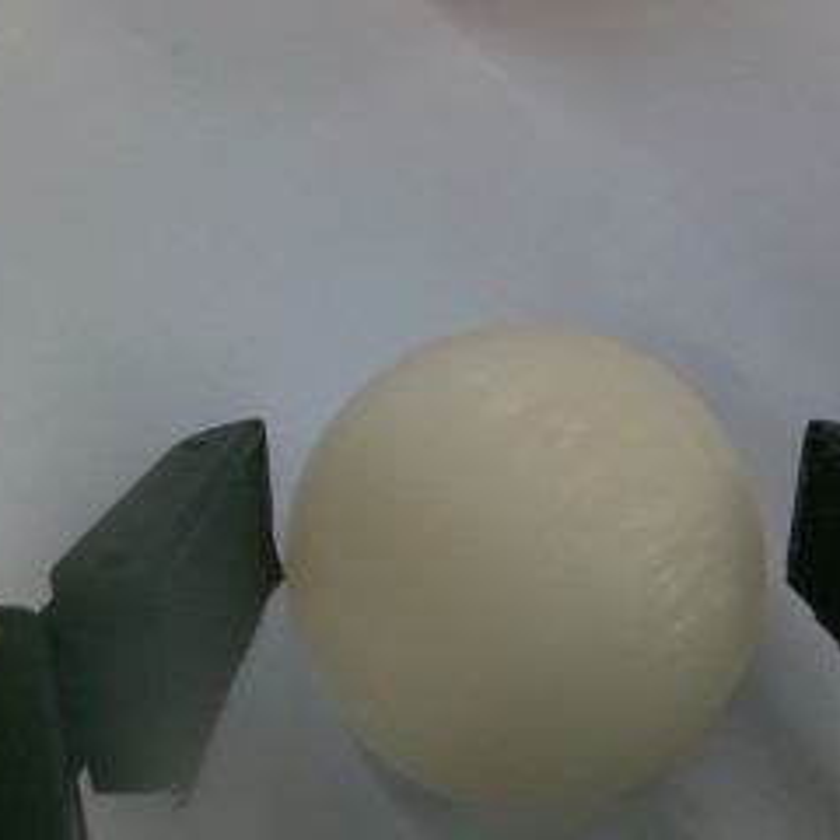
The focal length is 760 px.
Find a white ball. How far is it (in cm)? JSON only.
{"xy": [523, 565], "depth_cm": 8.1}
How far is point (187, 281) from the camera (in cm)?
15.4
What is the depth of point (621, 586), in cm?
8.0
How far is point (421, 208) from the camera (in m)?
0.153
